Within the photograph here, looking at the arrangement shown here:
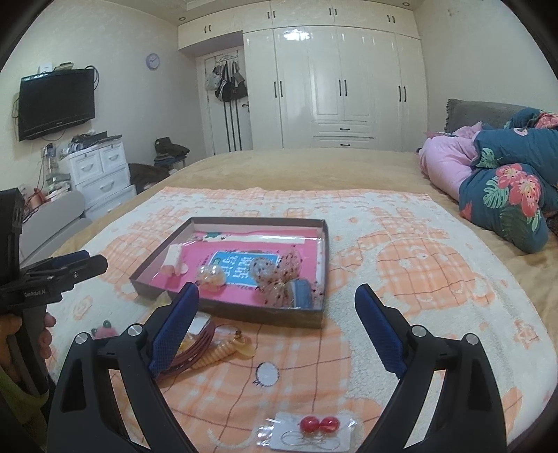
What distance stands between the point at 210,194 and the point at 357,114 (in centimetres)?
233.0

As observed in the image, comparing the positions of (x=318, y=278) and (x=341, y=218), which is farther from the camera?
(x=341, y=218)

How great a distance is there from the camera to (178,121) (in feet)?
8.11

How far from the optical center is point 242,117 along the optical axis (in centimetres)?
293.3

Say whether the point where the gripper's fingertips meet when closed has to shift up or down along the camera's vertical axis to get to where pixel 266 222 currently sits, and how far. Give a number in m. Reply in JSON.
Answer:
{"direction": "up", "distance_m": 0.049}

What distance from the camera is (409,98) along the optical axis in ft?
6.37

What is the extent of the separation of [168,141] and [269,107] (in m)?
1.31

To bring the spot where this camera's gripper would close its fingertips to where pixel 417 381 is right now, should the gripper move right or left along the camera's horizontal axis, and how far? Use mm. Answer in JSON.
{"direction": "right", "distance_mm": 43}

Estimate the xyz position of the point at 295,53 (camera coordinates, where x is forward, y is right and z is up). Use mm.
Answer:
(1974, 225, 2158)

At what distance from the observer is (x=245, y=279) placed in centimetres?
32.8

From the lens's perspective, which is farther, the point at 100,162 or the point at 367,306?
the point at 100,162

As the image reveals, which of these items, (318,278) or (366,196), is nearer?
(318,278)

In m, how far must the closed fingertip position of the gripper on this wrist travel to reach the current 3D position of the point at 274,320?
0.14

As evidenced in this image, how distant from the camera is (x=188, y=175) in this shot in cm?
103.4

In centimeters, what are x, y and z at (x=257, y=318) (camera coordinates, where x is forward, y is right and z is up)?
(24.8, -2.4, -11.1)

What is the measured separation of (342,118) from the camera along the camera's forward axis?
2.29 metres

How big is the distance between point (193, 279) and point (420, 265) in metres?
0.39

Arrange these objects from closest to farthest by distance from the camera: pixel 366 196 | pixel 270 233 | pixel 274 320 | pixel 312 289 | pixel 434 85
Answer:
pixel 274 320, pixel 312 289, pixel 270 233, pixel 366 196, pixel 434 85

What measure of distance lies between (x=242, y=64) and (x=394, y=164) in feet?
9.17

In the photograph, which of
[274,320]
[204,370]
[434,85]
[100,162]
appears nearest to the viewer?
[204,370]

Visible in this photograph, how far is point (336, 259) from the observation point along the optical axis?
1.161 ft

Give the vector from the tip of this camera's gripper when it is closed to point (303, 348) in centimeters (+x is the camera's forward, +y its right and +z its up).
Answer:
(8.6, 2.9, -9.9)

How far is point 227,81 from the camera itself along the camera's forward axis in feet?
8.63

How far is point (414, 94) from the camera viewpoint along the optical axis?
189.7 centimetres

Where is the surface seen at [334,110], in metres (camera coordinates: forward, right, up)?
(2.266, 0.700, 1.442)

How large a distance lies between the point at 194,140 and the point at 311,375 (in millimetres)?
3395

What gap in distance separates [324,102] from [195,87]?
2061 millimetres
